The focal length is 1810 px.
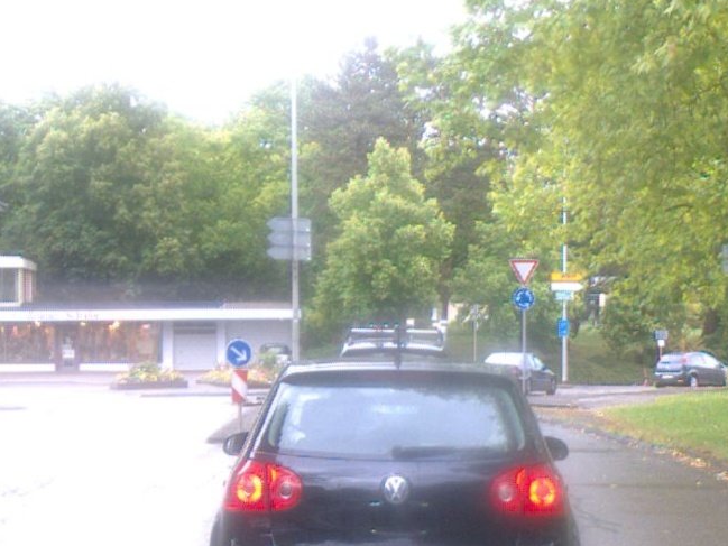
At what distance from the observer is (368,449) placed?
366 inches

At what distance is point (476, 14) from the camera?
2645cm

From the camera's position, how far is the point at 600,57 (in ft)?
94.5

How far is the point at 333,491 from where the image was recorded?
7.71m

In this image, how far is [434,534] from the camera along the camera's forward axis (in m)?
7.67

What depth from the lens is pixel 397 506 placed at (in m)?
7.73

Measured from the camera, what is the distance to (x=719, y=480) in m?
22.3
